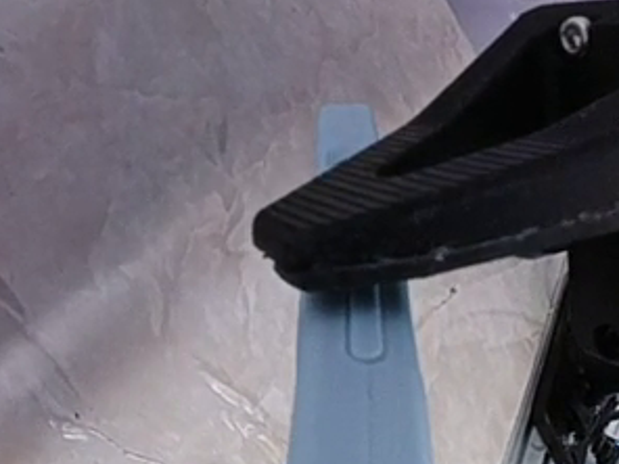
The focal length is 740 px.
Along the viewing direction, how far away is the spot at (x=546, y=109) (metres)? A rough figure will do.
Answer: Approximately 0.11m.
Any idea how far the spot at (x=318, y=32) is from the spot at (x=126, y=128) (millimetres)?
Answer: They're about 172mm apart.
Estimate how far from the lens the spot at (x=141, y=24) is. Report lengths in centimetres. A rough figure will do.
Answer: Estimated at 29cm.
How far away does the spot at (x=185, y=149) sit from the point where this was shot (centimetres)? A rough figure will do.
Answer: 29cm, roughly.
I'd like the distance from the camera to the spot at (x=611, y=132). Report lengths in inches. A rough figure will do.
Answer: Approximately 3in.
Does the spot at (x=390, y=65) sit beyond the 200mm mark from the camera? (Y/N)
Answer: Y
